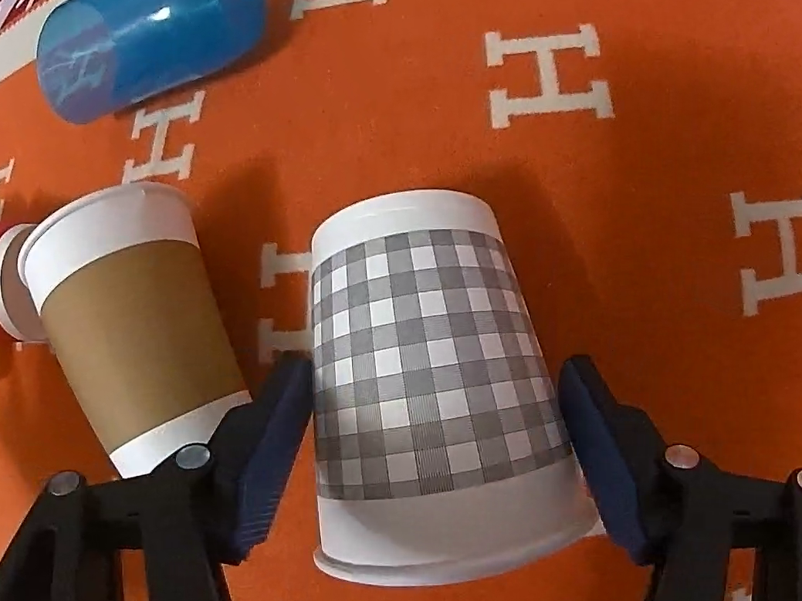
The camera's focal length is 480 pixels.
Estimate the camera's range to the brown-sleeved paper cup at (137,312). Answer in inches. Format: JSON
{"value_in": 4.5}
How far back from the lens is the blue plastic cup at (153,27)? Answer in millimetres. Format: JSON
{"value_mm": 151}
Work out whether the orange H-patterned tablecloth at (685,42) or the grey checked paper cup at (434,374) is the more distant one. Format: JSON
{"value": "orange H-patterned tablecloth"}
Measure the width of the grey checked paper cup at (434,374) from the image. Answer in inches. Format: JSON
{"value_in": 2.2}
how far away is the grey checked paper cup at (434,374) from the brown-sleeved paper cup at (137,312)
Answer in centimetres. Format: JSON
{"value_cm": 8.8}
